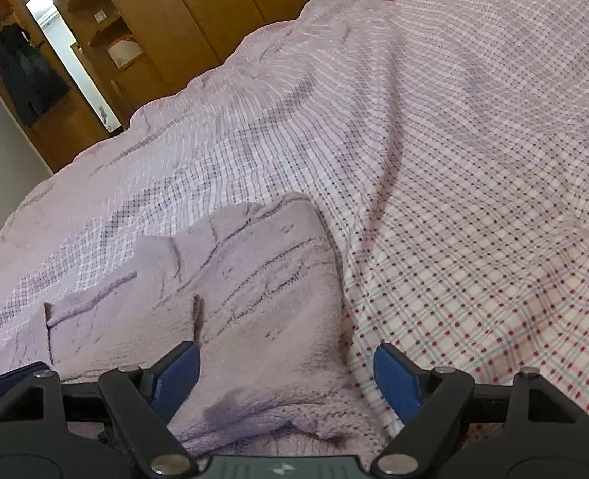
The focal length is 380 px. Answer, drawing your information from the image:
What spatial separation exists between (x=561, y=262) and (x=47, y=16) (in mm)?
3635

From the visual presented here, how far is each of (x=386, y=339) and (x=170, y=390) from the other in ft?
0.33

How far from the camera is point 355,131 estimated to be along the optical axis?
327mm

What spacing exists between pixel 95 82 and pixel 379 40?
2.98 metres

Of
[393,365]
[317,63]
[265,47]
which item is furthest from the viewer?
[265,47]

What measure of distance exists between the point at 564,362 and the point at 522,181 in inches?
5.31

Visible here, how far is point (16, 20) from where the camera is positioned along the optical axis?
6.882 feet

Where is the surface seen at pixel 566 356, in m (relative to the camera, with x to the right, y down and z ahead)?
(0.102, 0.042, 0.112)

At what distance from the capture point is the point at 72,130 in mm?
2727

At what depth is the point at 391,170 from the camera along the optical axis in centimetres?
27.7

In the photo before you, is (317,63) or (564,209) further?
(317,63)

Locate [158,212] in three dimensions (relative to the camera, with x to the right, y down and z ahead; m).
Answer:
(-0.150, -0.031, 0.406)

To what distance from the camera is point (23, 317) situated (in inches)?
16.26

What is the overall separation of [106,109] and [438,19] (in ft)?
9.97

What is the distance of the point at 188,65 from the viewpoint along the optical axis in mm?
2497

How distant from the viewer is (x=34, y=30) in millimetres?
2186

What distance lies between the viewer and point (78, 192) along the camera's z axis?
2.820 feet

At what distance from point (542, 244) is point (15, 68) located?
333.2cm

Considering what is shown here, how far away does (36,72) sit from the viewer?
88.86 inches

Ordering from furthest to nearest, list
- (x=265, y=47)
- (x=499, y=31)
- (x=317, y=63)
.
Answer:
(x=265, y=47), (x=317, y=63), (x=499, y=31)

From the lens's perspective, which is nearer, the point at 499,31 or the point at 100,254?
the point at 499,31

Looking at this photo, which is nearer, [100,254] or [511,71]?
[511,71]

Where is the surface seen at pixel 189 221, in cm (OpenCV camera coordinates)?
(-10.1, -1.8, 36.0)
